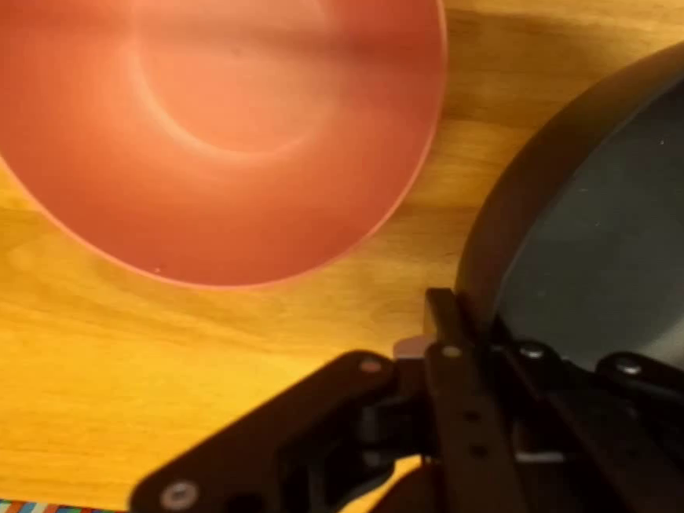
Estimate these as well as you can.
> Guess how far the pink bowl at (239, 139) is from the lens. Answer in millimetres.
Approx. 277mm
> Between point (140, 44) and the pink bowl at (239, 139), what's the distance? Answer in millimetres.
Approx. 59mm
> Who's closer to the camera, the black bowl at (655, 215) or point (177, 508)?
Point (177, 508)
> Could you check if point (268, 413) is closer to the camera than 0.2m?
Yes
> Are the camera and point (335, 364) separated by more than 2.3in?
Yes
